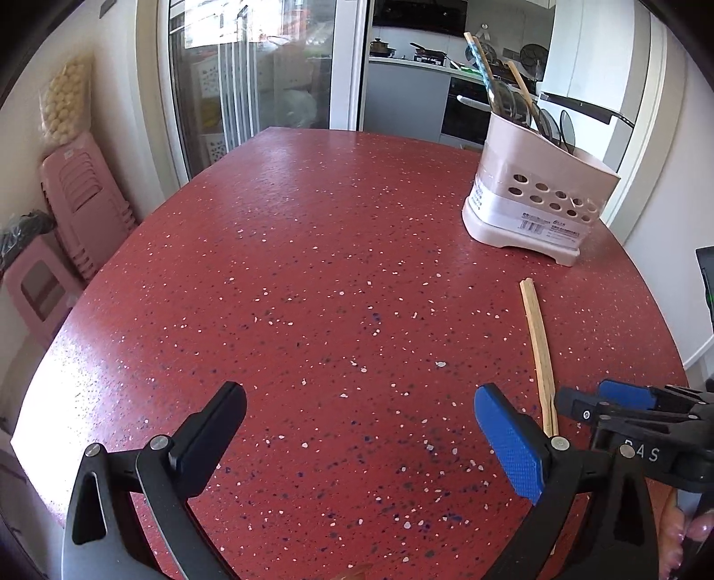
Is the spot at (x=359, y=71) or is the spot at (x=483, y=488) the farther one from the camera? the spot at (x=359, y=71)
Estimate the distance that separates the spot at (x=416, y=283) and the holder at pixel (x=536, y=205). 5.9 inches
